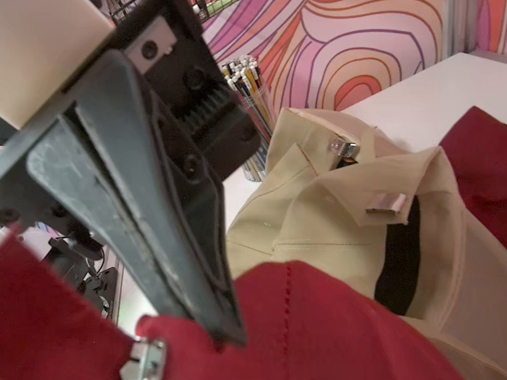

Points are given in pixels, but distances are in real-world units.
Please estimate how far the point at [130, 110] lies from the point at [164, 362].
Best guess: 66 mm.
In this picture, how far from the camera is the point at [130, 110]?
About 91 mm from the camera.
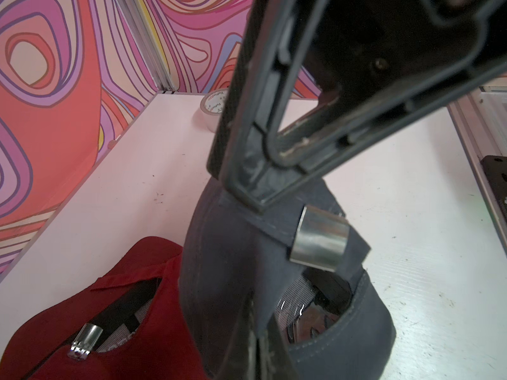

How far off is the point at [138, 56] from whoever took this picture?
574 mm, roughly.
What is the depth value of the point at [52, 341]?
Roughly 217 mm.
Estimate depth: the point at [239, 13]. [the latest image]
474 mm, roughly.
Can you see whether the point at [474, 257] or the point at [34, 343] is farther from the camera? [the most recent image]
The point at [474, 257] sits farther back.
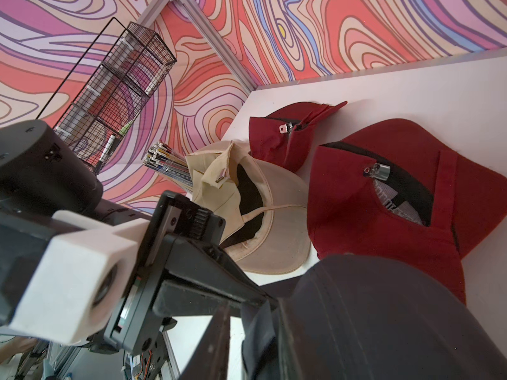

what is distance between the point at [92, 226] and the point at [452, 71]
My estimate is 529 mm.
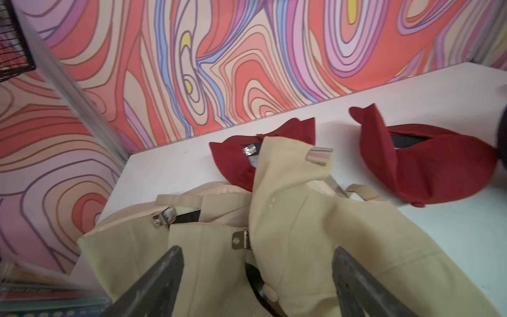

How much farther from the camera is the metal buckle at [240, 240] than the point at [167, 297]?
Depth difference is 123 mm.
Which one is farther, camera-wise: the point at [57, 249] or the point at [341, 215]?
That's the point at [57, 249].
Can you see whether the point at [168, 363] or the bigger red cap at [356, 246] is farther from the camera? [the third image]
The point at [168, 363] is further.
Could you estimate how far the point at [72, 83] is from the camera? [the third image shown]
Somewhere near 569 mm.
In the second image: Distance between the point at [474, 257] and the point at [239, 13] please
My estimate is 590 mm.
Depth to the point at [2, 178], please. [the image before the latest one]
It's about 132 mm away.
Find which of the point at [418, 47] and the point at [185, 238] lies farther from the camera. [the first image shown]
The point at [418, 47] sits farther back.
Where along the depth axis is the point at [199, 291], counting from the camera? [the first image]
The point at [199, 291] sits about 73 mm away.
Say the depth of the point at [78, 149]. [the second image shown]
The camera is 459 mm from the point at [78, 149].
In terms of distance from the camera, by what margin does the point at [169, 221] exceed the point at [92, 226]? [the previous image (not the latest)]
Estimated 63 mm.
